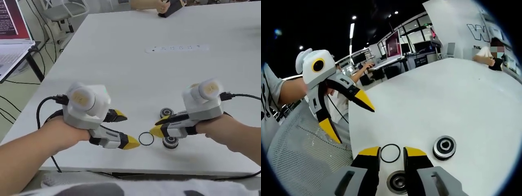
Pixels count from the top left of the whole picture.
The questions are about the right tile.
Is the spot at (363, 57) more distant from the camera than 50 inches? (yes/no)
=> yes
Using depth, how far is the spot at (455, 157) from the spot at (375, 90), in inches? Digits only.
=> 17.6
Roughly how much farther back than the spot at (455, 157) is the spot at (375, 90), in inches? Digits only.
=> 14.4
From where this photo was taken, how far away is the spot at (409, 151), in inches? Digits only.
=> 3.5
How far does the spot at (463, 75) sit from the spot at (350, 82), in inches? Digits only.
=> 19.3
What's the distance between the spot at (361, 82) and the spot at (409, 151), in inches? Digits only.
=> 140.7
